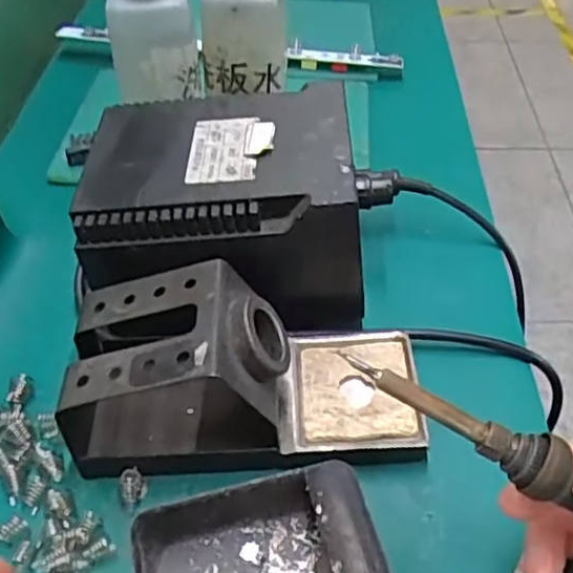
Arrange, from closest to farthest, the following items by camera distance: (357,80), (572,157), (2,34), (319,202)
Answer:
1. (319,202)
2. (357,80)
3. (2,34)
4. (572,157)

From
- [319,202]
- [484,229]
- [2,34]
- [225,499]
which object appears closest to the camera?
[225,499]

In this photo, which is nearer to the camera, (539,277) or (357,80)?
(357,80)

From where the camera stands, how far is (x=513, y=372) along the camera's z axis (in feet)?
1.19

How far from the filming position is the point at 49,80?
573 millimetres

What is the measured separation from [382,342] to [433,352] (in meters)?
0.03

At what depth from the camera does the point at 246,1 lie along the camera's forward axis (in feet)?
1.39

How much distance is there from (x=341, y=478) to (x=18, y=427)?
0.524ft

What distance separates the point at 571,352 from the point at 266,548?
1.14 m

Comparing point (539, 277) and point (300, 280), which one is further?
point (539, 277)

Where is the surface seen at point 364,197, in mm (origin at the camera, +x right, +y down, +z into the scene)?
(43, -49, 379)

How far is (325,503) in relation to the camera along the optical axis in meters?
0.27

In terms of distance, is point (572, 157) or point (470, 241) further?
point (572, 157)

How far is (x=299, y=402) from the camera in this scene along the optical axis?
0.33 meters

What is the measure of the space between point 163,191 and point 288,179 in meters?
0.06

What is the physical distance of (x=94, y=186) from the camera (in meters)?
0.34

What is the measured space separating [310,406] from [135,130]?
174 mm

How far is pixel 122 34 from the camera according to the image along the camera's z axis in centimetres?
42.6

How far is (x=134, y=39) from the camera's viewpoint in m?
0.43

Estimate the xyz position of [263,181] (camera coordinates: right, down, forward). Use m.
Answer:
(-0.011, -0.051, 0.332)

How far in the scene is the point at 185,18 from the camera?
16.85 inches

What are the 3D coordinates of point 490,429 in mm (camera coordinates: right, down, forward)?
(73, 51, 243)

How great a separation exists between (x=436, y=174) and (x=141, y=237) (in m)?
0.33
